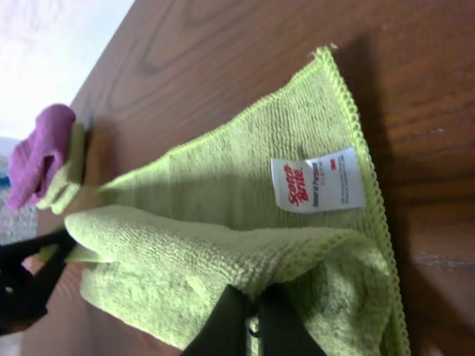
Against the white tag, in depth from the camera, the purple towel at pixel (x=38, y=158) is farther.
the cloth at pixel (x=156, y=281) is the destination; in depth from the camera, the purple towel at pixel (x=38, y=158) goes closer
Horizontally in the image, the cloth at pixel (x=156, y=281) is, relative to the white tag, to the left.
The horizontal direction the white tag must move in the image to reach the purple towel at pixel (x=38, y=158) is left.
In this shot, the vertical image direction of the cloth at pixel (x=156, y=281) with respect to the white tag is down.
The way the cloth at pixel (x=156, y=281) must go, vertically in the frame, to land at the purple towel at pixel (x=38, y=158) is up.
